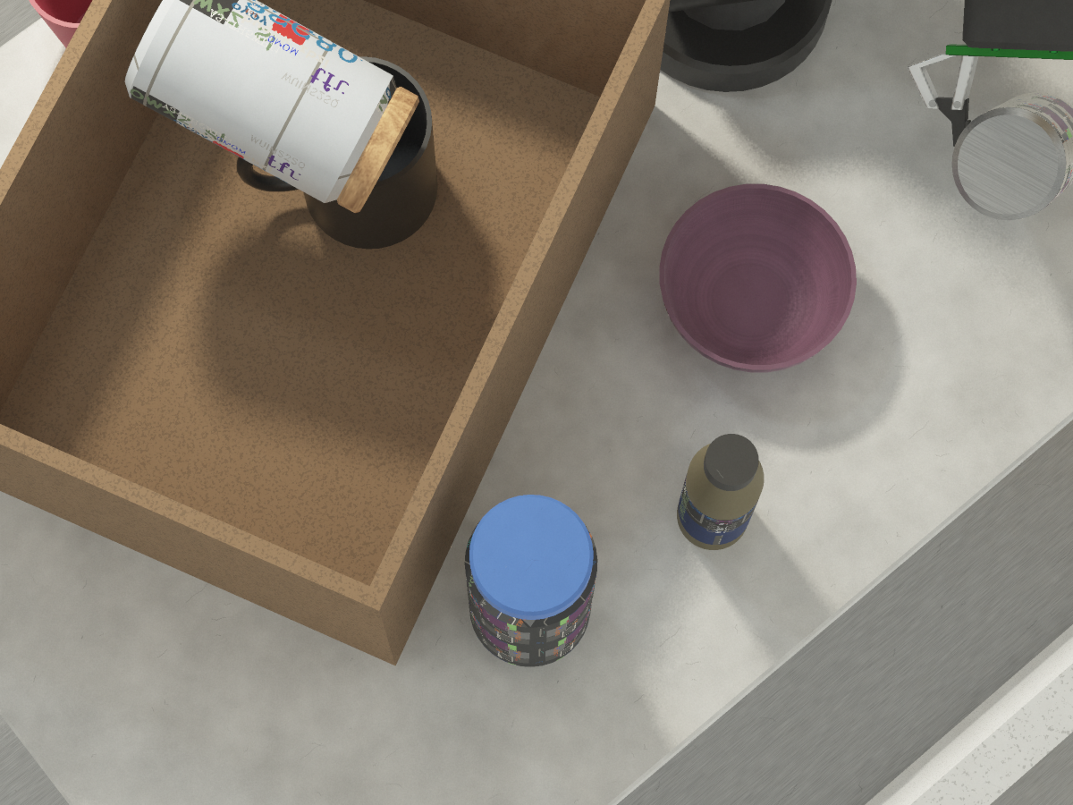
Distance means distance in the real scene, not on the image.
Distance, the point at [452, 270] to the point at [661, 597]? Just about 0.25 metres.
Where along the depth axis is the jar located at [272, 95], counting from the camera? Around 1.26 metres.
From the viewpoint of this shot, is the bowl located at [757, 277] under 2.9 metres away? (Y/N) Y.
